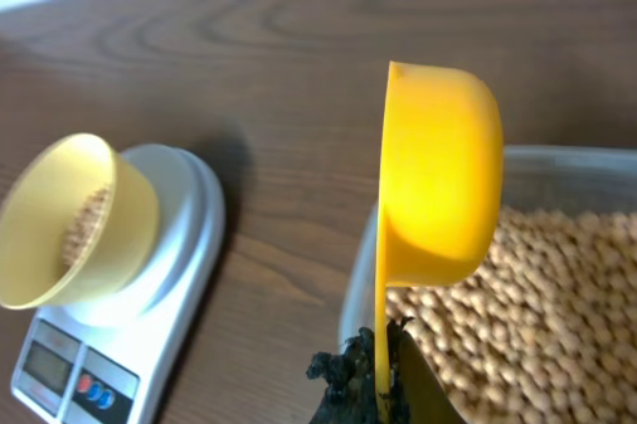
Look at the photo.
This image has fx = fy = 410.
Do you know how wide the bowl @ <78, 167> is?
112 mm.
